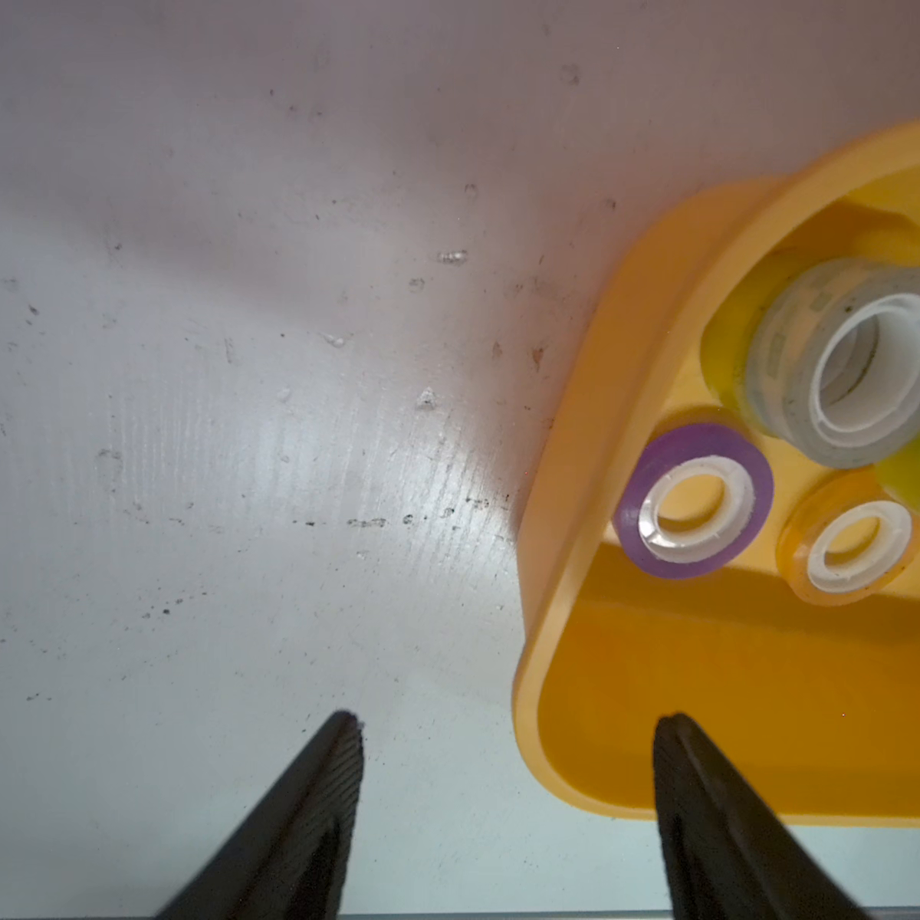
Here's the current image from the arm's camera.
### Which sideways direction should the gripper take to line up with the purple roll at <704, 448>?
Right

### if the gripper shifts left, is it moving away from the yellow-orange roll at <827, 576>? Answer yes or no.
Yes

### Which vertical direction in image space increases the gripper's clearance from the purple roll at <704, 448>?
Down

